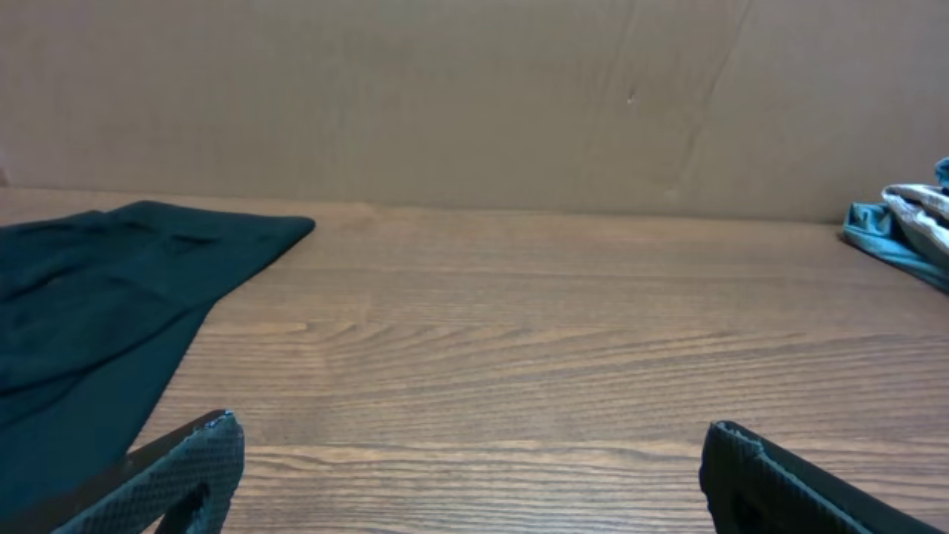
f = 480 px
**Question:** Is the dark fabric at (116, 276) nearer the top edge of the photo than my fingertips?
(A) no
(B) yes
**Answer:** B

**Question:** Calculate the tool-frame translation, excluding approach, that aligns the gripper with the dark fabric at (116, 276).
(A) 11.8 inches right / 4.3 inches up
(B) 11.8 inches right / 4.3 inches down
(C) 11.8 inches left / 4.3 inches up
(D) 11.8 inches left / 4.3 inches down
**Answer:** D

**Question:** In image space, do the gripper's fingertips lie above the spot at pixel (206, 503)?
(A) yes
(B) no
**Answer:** A

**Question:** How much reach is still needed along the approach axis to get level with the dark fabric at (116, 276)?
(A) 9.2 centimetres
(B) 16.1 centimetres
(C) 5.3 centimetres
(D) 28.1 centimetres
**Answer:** D

